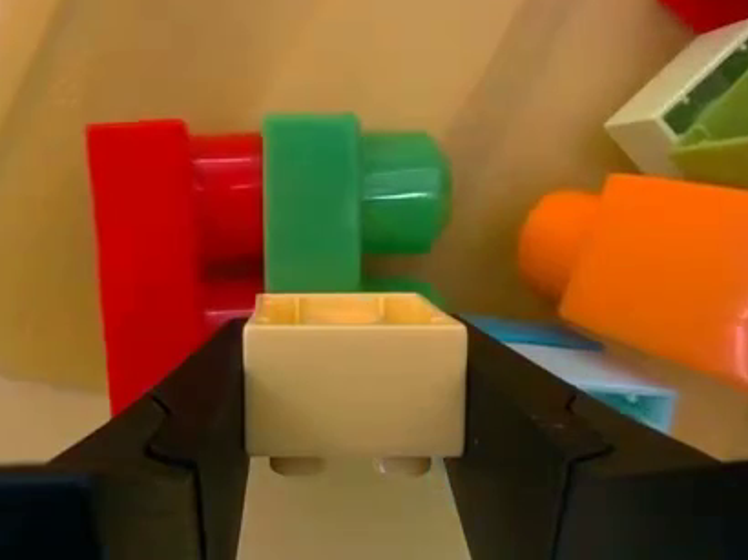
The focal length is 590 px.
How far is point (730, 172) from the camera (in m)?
0.115
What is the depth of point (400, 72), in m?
0.143
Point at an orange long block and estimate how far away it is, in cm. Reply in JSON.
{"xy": [708, 274], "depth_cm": 10.0}
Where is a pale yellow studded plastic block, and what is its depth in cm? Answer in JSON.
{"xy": [354, 356], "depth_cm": 8.5}
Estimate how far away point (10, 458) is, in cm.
15.0
